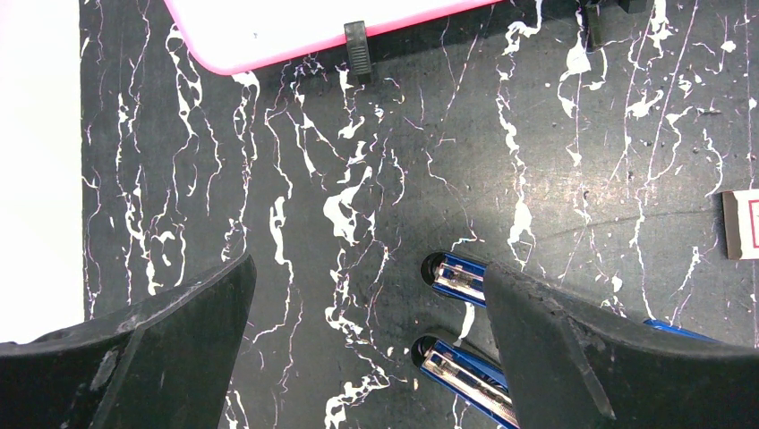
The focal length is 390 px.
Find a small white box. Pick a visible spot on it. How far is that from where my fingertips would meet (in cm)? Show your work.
Where the fingertips would meet: at (366, 264), depth ≈ 14.9 cm
Small white box: at (738, 200), depth ≈ 21.3 cm
Ahead = object depth - fingertip depth = 21.3 - 14.9 = 6.4 cm
Right of the fingertips ≈ 20.6 cm
Down from the fingertips ≈ -2.7 cm
Total distance = sqrt(ahead^2 + right^2 + down^2) = sqrt(6.4^2 + 20.6^2 + (-2.7)^2) = 21.7 cm
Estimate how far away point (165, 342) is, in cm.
8.7
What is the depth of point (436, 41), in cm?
27.1
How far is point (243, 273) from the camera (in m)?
0.137
